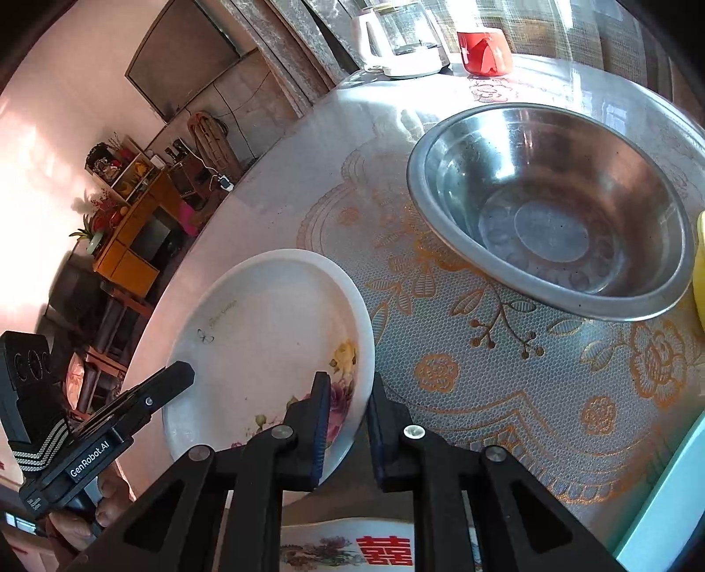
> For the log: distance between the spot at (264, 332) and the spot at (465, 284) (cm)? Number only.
12.6
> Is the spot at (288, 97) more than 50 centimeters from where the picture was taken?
yes
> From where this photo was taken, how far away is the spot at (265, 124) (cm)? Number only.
118.5
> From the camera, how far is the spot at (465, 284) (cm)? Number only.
14.6
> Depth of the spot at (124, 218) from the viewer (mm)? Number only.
1734
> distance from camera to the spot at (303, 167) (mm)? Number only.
300
